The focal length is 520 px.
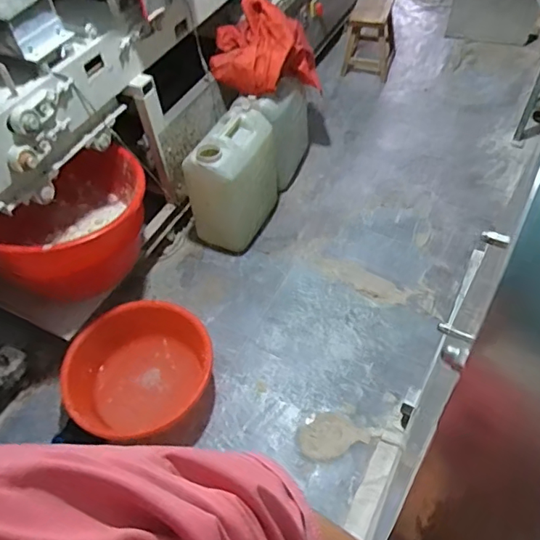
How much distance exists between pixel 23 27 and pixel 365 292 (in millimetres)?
1172

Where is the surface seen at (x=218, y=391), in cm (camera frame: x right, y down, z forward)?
(-14.6, 34.8, 148.8)

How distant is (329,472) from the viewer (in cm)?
136.1

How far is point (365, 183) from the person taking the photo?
6.325 ft

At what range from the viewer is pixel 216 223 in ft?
5.686

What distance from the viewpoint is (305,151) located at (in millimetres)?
2063

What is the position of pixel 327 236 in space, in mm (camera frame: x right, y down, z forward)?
(203, -119, 1809)

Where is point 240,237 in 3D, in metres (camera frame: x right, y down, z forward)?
(-0.101, -0.111, 1.772)

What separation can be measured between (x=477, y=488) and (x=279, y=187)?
159.5 centimetres

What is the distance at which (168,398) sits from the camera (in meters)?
1.565

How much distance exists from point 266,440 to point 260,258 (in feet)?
2.062

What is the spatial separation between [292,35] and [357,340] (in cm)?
101.9

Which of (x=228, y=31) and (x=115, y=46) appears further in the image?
(x=228, y=31)

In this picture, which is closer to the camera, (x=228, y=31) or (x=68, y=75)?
(x=68, y=75)

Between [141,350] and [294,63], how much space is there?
102.6cm

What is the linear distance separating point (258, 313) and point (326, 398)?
1.198ft

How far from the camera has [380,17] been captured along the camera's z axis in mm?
2192

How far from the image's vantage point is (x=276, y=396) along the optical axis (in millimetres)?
1483

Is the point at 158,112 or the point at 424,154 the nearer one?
the point at 158,112

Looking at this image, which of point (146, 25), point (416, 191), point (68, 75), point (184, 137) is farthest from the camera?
point (416, 191)

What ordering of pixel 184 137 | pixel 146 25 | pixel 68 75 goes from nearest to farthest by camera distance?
1. pixel 68 75
2. pixel 146 25
3. pixel 184 137

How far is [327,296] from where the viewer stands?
168.3 cm

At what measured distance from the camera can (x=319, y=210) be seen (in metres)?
1.867
